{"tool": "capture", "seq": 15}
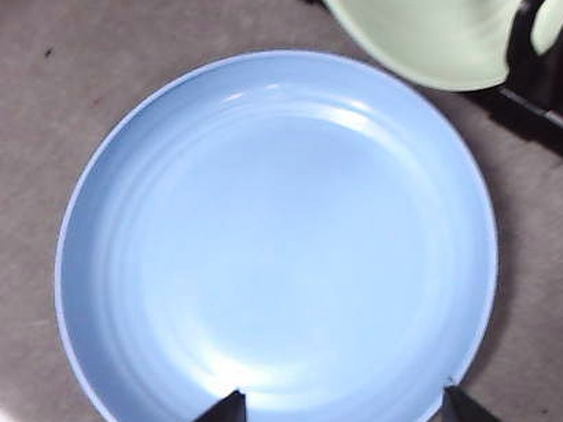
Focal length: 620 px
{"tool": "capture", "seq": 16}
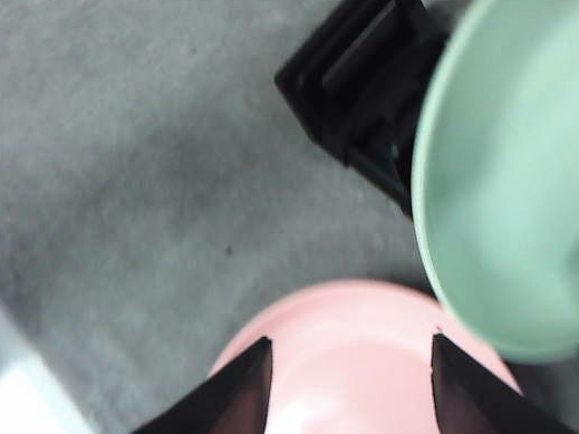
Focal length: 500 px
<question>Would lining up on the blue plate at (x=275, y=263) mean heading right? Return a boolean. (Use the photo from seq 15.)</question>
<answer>False</answer>
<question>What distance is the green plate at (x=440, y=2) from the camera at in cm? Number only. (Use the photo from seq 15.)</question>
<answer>28.2</answer>
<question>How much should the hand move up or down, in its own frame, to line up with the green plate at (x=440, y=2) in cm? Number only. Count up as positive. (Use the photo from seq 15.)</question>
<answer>+8.0</answer>
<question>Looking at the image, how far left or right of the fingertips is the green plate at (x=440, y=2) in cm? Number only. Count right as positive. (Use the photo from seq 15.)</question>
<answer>+4.5</answer>
